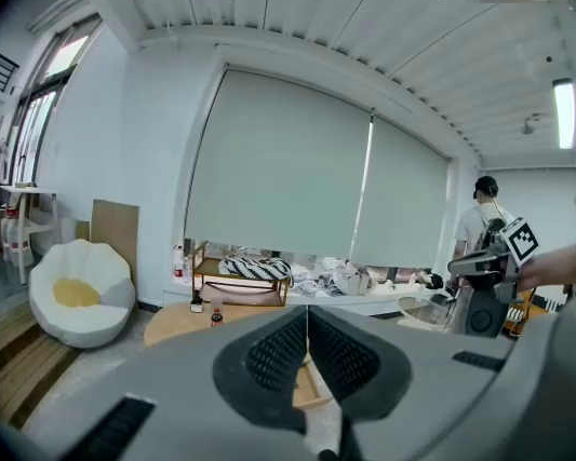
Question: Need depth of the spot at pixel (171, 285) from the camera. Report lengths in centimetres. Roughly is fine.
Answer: It's about 129 centimetres away.

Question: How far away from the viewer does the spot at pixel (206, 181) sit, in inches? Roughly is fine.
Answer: 56 inches or so.

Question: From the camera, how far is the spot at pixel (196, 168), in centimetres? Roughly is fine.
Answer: Depth: 139 centimetres.

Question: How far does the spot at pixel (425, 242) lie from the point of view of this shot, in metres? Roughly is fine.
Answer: Estimated at 1.97 metres.

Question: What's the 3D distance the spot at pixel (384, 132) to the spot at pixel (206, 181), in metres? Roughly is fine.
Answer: Straight line: 2.09 metres.

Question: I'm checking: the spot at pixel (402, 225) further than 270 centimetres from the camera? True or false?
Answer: false

